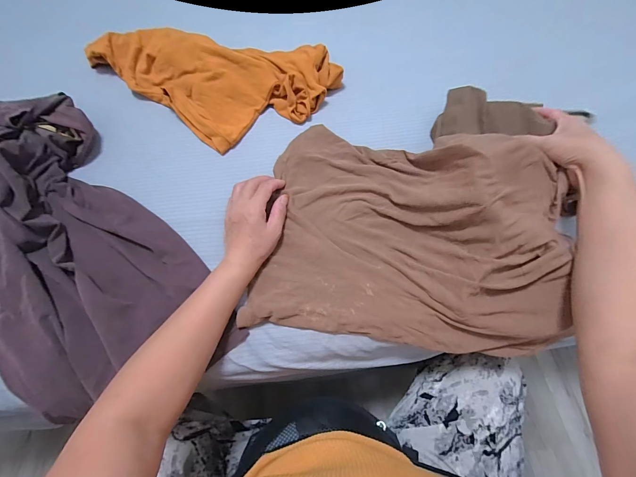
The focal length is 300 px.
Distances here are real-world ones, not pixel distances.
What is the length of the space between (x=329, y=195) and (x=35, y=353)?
413 mm

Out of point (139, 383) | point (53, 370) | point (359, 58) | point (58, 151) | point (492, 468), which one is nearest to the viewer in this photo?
point (139, 383)

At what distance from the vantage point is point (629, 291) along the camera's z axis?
27.7cm

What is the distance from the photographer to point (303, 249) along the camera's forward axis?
0.409 m

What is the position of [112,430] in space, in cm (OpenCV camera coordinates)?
(-17.2, 16.1, 25.3)

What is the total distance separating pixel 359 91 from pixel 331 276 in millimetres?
665

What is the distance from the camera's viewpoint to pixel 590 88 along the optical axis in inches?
23.20

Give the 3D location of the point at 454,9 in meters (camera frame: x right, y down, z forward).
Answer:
(0.346, -0.580, 0.761)

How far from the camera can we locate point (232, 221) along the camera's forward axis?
40.2 cm

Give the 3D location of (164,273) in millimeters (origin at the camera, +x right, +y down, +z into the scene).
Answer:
(-205, 46, 403)

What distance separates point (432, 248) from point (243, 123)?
1.159 feet

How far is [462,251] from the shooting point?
0.380m

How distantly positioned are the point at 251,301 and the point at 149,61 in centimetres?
46.3

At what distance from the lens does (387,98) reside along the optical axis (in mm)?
862

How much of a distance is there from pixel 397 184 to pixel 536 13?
654 millimetres

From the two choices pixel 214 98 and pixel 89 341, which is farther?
pixel 214 98

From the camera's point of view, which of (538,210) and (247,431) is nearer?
(538,210)

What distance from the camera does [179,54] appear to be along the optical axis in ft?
1.643

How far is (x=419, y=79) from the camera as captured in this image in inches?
32.29

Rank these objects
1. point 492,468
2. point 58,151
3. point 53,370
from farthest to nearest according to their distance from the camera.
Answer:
1. point 58,151
2. point 492,468
3. point 53,370

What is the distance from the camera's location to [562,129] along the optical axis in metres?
0.391

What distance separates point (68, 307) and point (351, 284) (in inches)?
14.11
